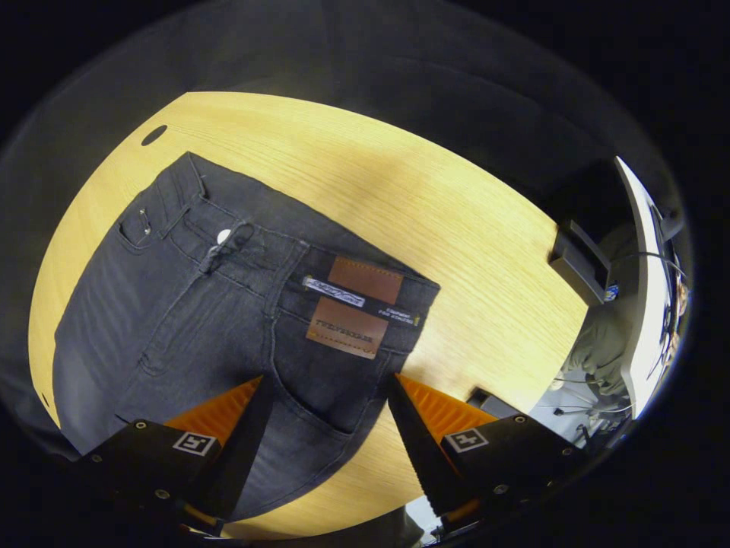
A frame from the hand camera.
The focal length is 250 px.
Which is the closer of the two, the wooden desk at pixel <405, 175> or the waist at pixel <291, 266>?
the waist
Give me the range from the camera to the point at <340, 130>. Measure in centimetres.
Close to 22.4 cm.
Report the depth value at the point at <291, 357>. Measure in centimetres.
Approximately 15.5 cm.
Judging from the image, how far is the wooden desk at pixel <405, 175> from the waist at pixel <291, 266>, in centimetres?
~14.1 cm
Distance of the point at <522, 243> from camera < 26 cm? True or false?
true
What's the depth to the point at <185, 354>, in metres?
Its depth is about 0.143 m.
